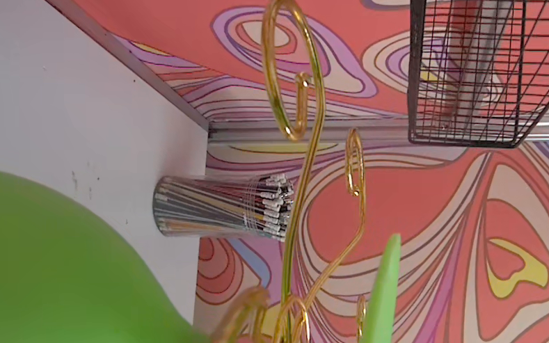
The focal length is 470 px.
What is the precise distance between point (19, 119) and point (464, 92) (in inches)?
21.09

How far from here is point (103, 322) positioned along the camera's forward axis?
121mm

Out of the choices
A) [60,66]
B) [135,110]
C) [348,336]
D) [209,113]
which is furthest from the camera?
[209,113]

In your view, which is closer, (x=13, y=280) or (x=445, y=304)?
(x=13, y=280)

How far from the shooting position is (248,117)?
2.838 ft

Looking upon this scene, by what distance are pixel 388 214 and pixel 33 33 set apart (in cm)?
55.2

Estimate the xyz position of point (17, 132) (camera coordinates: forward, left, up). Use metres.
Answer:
(0.478, 0.235, 0.030)

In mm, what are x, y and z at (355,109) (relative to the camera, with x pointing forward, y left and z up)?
(801, -143, 96)

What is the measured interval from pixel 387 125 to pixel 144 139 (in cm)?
39.9

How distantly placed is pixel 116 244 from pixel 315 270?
69.5cm

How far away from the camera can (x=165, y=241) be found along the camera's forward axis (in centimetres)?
71.5

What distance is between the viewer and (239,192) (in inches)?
25.75

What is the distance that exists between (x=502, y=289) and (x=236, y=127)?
1.763 ft

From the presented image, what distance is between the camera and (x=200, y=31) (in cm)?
62.8

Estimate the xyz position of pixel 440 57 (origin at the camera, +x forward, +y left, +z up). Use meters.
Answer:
(0.593, -0.217, 0.135)

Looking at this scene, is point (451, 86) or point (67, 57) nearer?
point (67, 57)

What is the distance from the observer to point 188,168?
78.0cm

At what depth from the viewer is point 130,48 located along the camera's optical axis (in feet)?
2.21

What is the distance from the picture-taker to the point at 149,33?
63.8cm

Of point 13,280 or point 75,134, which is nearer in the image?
point 13,280

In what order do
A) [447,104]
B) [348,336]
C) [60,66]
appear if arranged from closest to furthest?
[60,66], [447,104], [348,336]

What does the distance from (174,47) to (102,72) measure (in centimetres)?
10.6

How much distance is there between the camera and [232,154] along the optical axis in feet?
3.00
